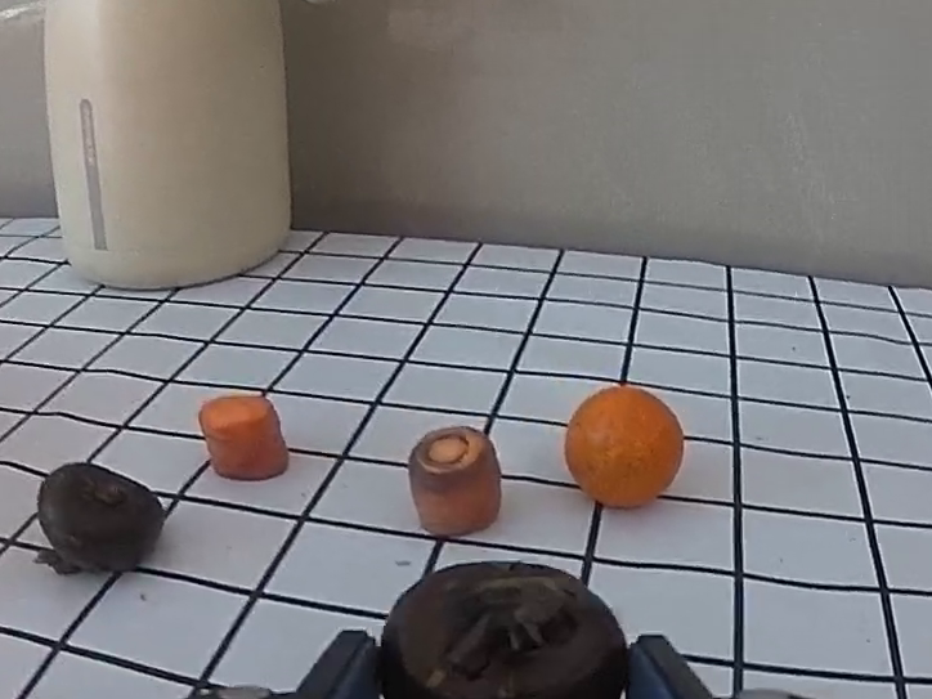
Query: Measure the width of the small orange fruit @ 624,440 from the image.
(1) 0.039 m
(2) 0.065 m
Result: 1
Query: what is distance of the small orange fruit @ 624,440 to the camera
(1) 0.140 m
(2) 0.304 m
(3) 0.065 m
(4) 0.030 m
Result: 2
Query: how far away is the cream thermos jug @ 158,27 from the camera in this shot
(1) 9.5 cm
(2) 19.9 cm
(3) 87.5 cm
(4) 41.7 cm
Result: 4
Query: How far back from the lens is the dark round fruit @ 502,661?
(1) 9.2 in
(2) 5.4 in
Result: 2
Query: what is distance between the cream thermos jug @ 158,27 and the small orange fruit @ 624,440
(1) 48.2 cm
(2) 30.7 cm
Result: 2
